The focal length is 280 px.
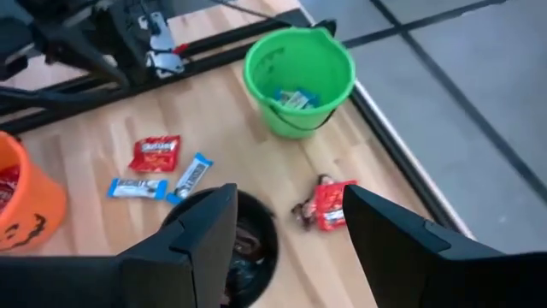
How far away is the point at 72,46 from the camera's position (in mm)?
275

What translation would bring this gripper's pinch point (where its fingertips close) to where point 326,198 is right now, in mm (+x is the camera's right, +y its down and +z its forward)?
(77, 56, 337)

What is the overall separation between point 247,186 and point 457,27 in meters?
2.137

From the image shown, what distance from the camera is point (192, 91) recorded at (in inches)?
22.13

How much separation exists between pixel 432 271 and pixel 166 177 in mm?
475

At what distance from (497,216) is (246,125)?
1.408 m

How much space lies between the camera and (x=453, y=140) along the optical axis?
4.880 ft

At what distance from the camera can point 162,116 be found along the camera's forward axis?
0.534 meters

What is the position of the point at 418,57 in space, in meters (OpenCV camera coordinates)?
(0.929, -0.600, 1.756)

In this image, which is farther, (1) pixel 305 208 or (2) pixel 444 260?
(1) pixel 305 208

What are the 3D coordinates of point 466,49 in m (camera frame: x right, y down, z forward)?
(1.268, -0.673, 1.798)

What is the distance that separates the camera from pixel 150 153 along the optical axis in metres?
0.491

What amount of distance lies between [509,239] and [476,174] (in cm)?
32.7

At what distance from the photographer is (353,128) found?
0.528 m

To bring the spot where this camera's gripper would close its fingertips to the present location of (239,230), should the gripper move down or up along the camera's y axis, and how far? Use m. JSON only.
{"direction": "down", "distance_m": 0.098}

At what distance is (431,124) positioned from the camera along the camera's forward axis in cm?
153.3

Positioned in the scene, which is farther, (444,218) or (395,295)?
(444,218)

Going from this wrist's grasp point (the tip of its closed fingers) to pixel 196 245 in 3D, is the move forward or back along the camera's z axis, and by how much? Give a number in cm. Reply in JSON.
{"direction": "back", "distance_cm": 4.7}

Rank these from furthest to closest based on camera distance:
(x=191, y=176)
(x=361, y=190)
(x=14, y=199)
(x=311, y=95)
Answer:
(x=311, y=95)
(x=191, y=176)
(x=14, y=199)
(x=361, y=190)

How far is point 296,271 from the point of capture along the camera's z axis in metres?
0.418

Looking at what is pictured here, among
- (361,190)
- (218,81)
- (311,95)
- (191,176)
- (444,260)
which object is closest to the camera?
(444,260)

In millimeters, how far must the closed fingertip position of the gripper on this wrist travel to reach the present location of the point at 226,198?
32

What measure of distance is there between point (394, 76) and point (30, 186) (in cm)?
176.8

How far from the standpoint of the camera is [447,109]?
5.182 ft

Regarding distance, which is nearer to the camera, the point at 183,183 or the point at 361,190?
the point at 361,190

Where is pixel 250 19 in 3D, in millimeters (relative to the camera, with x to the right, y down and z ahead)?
(-51, -313, 653)

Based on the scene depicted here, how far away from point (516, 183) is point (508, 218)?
0.675 ft
